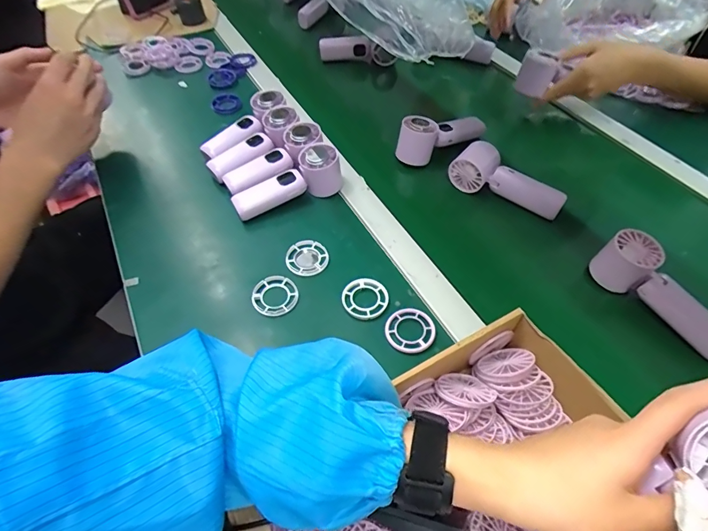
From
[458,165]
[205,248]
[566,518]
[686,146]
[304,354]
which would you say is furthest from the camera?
[686,146]

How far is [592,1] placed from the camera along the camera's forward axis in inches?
33.23

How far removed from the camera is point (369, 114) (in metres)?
0.919

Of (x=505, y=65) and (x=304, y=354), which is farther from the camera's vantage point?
(x=505, y=65)

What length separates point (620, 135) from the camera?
0.662 metres

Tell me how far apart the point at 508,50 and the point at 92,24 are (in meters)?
0.928

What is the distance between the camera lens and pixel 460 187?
604mm

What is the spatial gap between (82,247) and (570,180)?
36.19 inches

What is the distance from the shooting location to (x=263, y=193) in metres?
0.554

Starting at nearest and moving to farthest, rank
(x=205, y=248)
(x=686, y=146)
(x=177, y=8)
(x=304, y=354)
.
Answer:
(x=304, y=354) → (x=205, y=248) → (x=686, y=146) → (x=177, y=8)

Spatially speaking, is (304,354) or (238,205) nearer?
(304,354)

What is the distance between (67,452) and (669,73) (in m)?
0.879

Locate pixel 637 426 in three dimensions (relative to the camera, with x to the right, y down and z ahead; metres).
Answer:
(0.163, 0.093, 0.238)

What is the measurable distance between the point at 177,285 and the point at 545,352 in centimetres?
40.8

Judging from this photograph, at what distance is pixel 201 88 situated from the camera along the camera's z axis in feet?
2.625

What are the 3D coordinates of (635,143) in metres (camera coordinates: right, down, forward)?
(0.447, -0.194, 0.657)

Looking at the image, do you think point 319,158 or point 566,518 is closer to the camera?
point 566,518

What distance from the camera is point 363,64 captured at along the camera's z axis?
855 mm

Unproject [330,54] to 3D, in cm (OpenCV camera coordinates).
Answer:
(-4.6, -42.0, 82.5)

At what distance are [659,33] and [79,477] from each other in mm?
989

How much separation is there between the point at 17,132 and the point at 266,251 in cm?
34.2

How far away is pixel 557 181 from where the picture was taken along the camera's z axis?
83.5cm

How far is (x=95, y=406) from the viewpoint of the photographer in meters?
0.232
